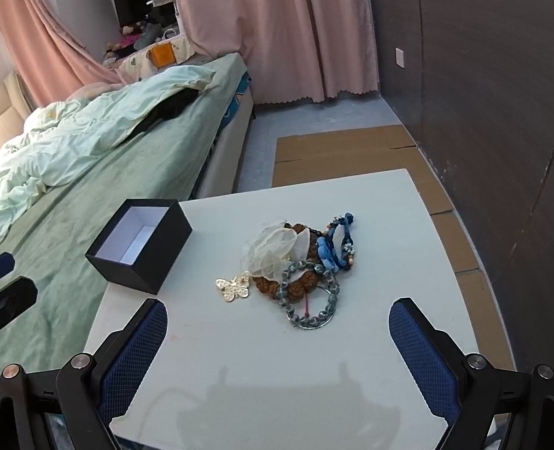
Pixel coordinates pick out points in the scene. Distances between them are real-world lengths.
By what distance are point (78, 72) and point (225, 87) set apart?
1357 mm

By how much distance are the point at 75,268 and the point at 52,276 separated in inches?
2.59

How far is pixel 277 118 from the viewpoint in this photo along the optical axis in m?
1.629

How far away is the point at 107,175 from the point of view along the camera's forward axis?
0.613 m

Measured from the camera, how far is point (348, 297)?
0.888 ft

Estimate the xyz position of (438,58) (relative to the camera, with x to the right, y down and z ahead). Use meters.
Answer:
(0.556, -0.572, 0.738)

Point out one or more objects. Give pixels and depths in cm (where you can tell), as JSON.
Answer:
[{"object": "white organza scrunchie", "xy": [279, 247], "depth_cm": 28.6}, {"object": "gold butterfly clip", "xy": [233, 288], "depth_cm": 30.7}, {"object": "grey-blue bead bracelet", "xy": [311, 297]}, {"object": "blue braided bracelet", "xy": [335, 245]}]

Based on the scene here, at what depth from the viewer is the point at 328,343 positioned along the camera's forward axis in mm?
242

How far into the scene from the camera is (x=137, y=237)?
1.333ft

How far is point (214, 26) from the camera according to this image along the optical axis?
1.249 meters

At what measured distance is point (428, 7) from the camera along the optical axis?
65.6 cm

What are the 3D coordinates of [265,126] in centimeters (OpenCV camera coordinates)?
(-7.0, -57.3, 159.0)

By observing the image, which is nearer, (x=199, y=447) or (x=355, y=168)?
(x=199, y=447)

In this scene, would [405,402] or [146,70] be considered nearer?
[405,402]

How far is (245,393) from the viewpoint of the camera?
0.725 ft

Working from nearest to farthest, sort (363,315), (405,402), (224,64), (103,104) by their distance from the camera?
(405,402), (363,315), (103,104), (224,64)

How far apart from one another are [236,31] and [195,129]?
1000 millimetres

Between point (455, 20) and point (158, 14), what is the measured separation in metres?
2.853
